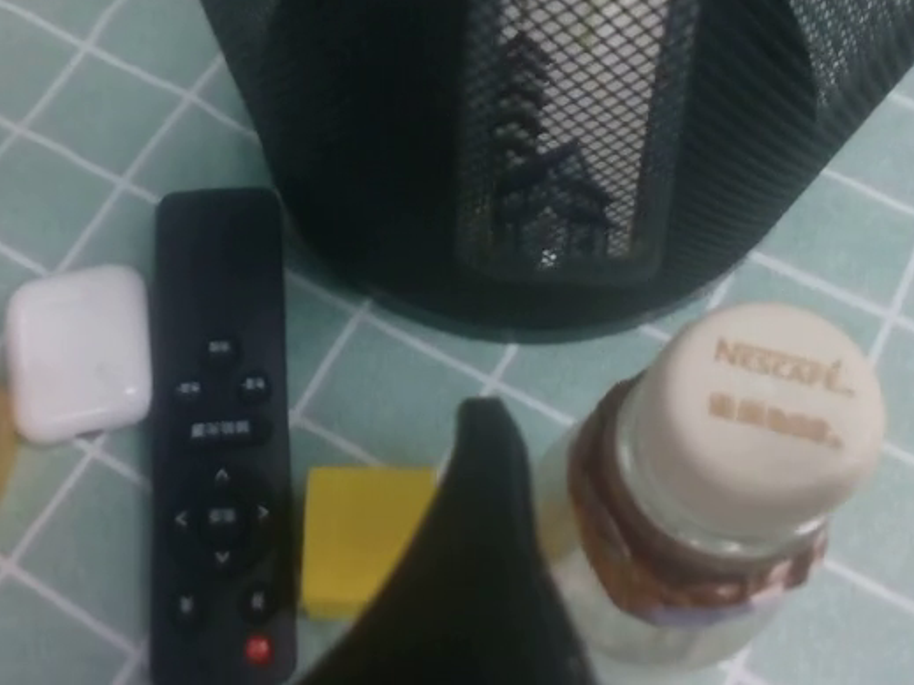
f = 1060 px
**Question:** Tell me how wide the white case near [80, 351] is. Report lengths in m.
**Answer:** Approx. 0.044 m

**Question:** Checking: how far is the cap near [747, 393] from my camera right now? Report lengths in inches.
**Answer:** Approx. 6.1 in

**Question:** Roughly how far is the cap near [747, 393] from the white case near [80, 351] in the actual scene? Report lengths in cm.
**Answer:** Approx. 22.8 cm

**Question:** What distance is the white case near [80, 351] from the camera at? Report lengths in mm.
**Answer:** Approx. 330 mm

